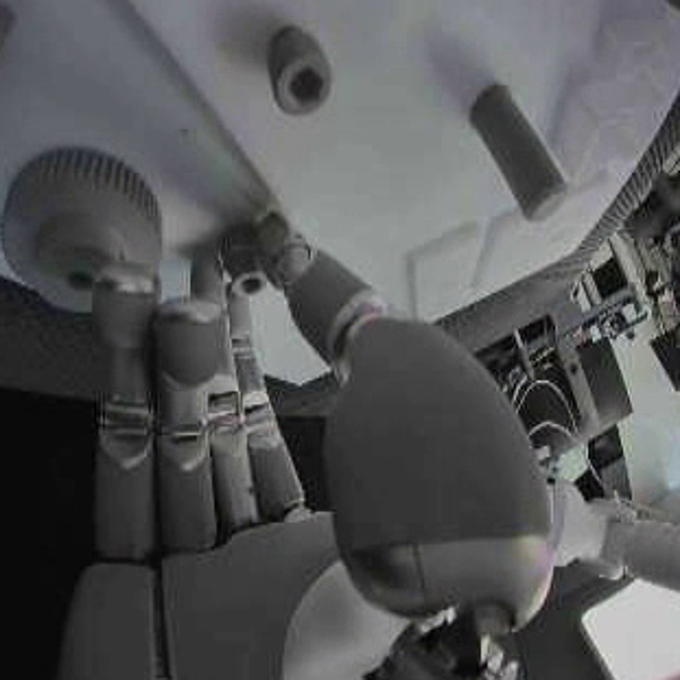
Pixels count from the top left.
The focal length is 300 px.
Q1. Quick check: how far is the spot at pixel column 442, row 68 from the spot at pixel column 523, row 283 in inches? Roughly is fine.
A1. 13 inches

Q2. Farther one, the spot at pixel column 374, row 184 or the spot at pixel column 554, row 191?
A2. The spot at pixel column 374, row 184

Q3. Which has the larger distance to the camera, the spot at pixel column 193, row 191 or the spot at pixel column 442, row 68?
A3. The spot at pixel column 193, row 191

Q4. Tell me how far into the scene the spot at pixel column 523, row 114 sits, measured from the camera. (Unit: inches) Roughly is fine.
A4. 3 inches

